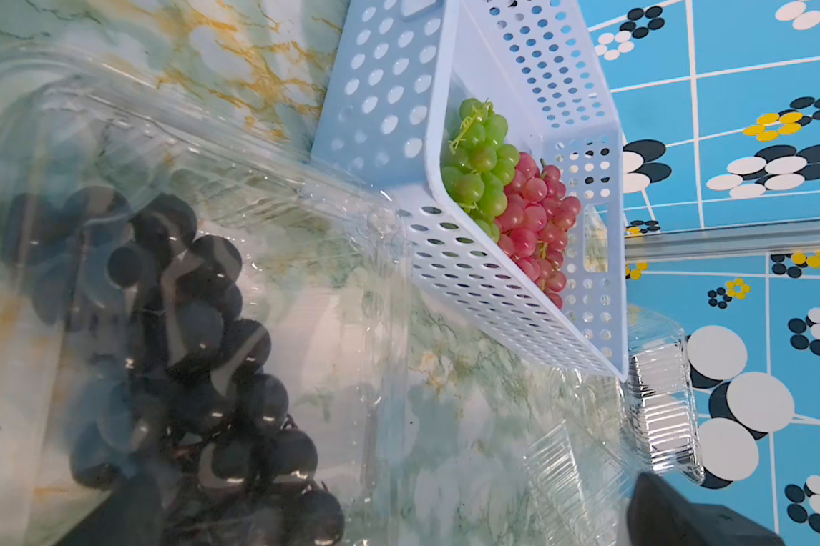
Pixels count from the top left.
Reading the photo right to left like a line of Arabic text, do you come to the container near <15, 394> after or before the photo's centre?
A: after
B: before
A: after
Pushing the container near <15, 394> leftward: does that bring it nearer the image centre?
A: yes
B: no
B: no
